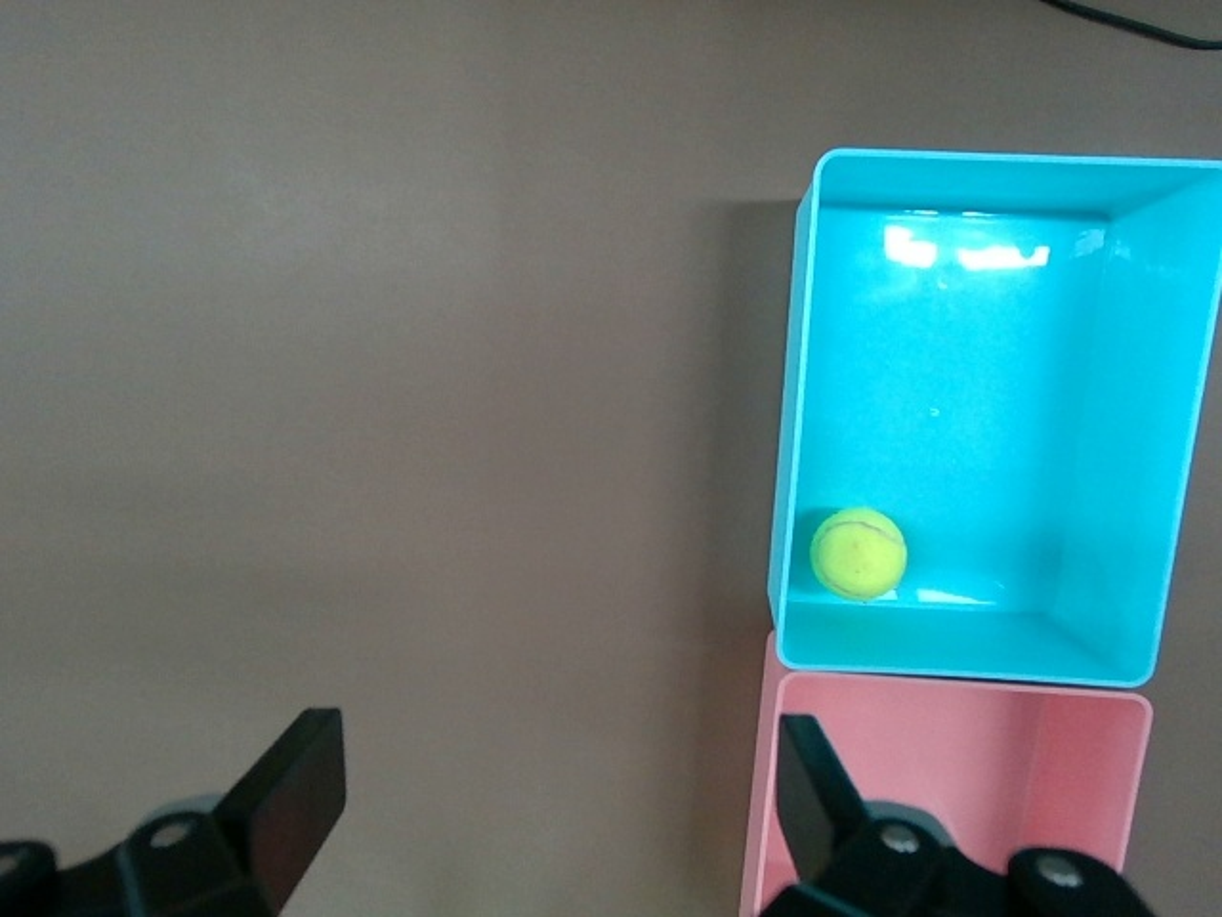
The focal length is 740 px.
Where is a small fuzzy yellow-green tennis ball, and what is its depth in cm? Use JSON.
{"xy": [860, 553], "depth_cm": 50.3}
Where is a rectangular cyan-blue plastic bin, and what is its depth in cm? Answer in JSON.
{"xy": [1003, 314], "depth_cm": 52.9}
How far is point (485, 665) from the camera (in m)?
0.592
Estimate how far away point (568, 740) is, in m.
0.599
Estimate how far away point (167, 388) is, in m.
0.569
